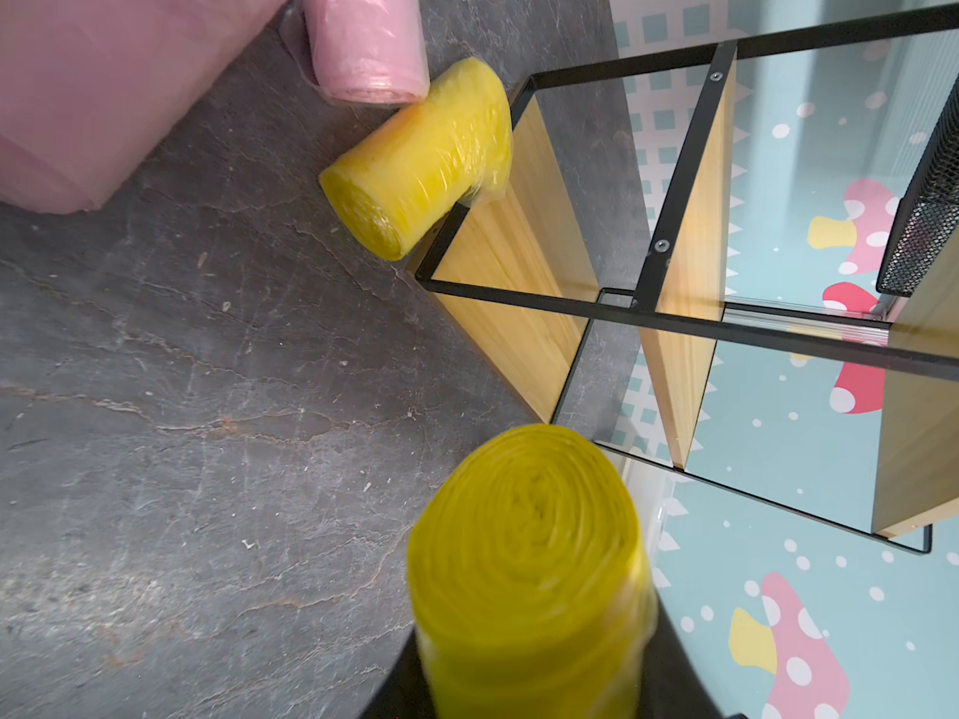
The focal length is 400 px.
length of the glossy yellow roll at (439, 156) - 5.0 inches.
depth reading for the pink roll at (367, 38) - 7.4 inches.
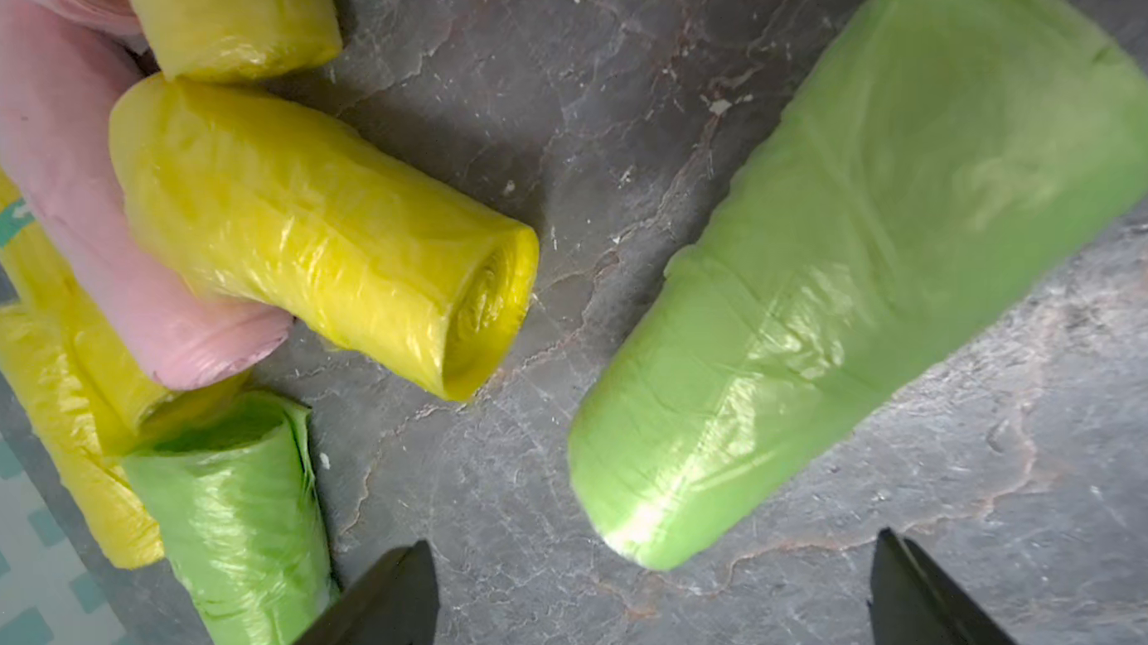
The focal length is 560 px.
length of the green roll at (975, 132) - 5.4 inches.
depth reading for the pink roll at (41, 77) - 7.6 inches.
